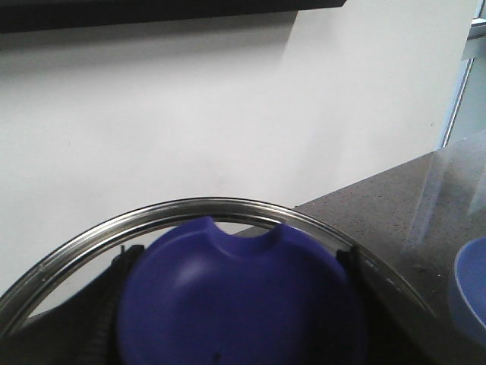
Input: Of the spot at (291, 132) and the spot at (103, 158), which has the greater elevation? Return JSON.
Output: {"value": "spot at (103, 158)"}
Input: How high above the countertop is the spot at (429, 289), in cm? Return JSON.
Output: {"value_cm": 0.0}
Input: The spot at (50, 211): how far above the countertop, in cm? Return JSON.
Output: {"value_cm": 12.1}
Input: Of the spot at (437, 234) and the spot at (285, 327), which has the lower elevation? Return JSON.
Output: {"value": "spot at (437, 234)"}
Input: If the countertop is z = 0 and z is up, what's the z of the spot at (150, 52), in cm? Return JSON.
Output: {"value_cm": 26.2}
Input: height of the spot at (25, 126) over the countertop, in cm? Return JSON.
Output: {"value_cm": 21.2}
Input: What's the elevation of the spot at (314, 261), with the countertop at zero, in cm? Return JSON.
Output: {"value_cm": 28.4}
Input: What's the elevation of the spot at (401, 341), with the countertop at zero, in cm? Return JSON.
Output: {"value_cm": 29.2}
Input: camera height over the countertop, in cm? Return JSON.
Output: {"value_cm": 35.4}
